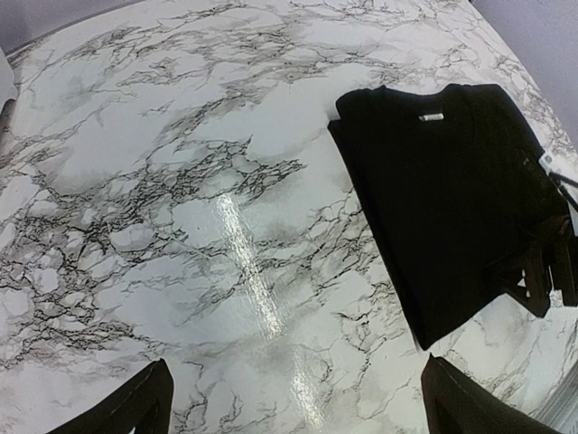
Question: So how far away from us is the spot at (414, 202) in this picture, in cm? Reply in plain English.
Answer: About 28.2 centimeters.

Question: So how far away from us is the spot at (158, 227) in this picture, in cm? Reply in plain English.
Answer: About 23.5 centimeters.

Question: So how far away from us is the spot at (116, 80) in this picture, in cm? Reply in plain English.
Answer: About 26.6 centimeters.

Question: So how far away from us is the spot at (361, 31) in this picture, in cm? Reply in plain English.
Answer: About 35.4 centimeters.

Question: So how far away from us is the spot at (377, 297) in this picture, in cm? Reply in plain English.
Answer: About 25.3 centimeters.

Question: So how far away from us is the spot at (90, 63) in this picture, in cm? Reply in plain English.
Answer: About 26.6 centimeters.

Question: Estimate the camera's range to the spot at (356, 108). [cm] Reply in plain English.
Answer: It's 29.8 centimeters away.

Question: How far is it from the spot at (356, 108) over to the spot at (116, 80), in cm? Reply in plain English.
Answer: It comes to 26.0 centimeters.

